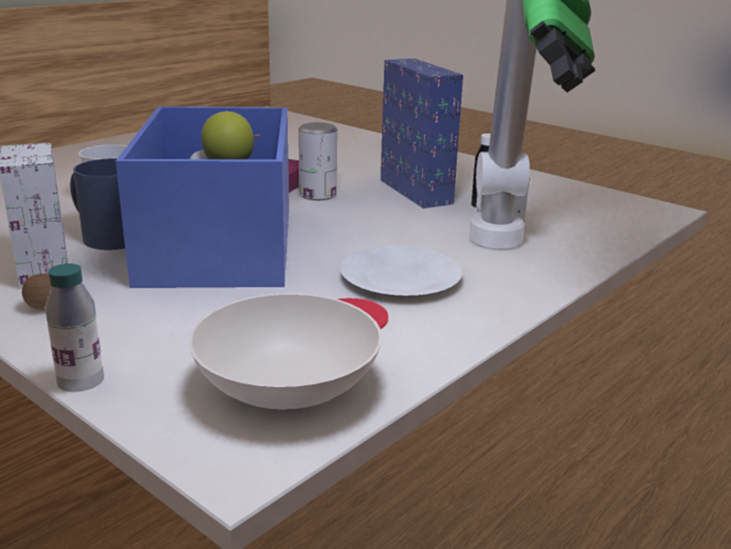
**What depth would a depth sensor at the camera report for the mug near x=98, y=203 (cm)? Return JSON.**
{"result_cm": 110}

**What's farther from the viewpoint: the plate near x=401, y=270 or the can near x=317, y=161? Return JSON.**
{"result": "can"}

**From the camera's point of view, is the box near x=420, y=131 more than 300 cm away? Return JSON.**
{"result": false}

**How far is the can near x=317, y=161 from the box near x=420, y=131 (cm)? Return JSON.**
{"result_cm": 18}

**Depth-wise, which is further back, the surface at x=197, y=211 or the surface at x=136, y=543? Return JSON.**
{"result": "surface at x=136, y=543"}

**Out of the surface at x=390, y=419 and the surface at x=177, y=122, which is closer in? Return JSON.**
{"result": "surface at x=390, y=419"}

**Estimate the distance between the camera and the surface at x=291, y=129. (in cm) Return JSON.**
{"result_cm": 180}

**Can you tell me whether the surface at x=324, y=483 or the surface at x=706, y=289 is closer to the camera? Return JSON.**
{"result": "surface at x=324, y=483"}

